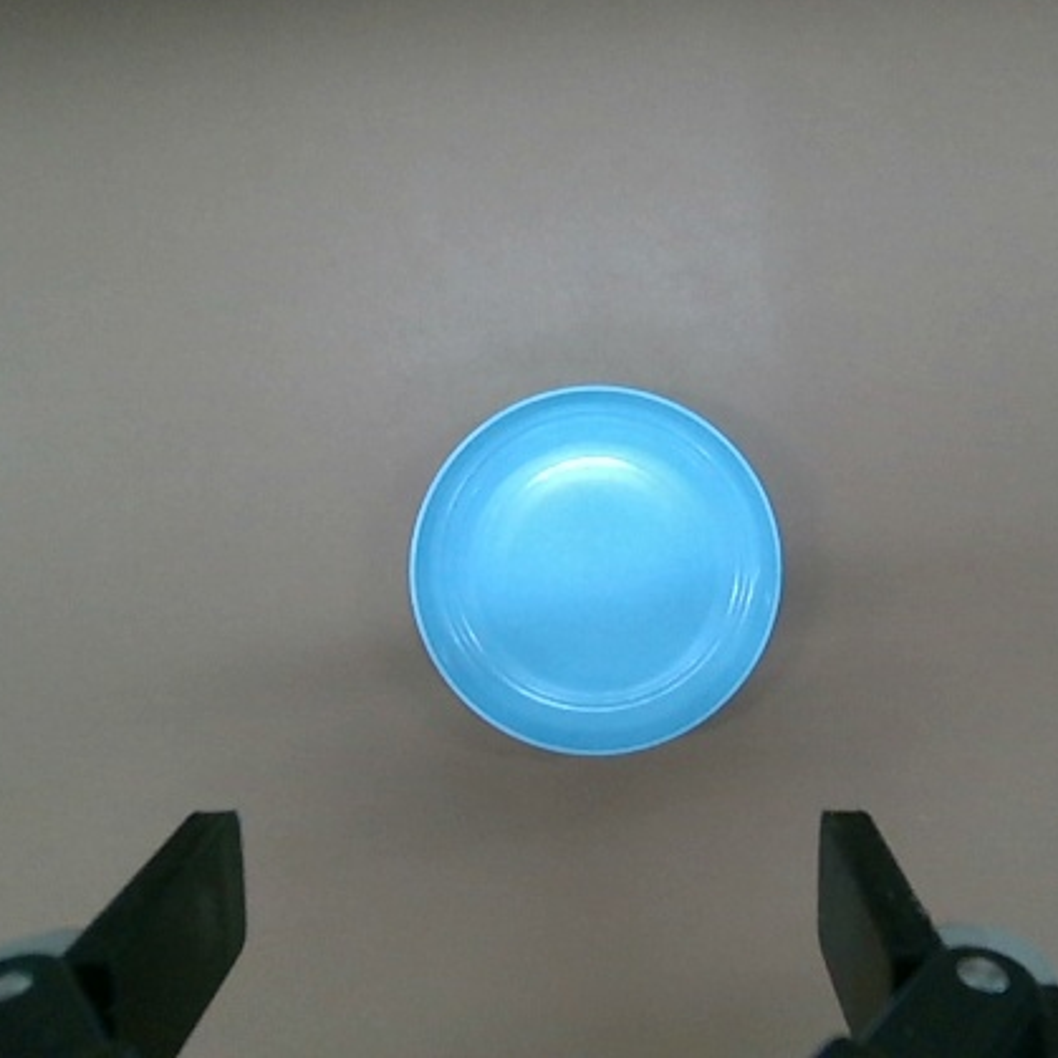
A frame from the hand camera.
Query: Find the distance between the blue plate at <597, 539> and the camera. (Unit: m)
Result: 0.539 m
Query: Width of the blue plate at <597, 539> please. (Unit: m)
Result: 0.198 m
